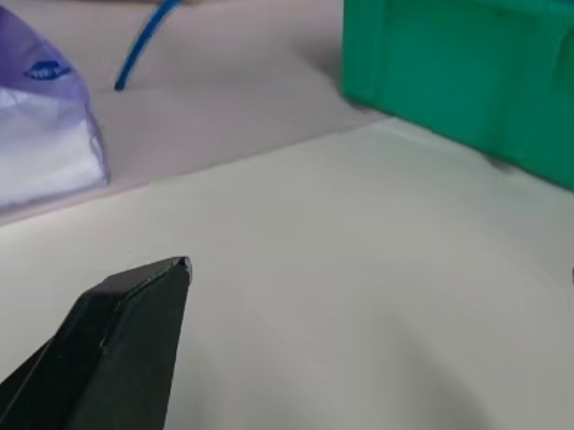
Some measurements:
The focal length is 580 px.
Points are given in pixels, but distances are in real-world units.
**Question:** Tell me how far it is between the point at (154, 217) and the point at (448, 6). No need to be exact. Tell me briefly.
**Answer:** Close to 153 mm.

**Question:** Is the point at (386, 355) farther from the camera than the point at (417, 125), or is it the other way around? Tell me briefly.
**Answer:** It's the point at (417, 125).

**Question:** Can you tell how far the point at (448, 6) is from the camera? No need to be exact. Tell me briefly.
**Answer:** Around 248 mm.

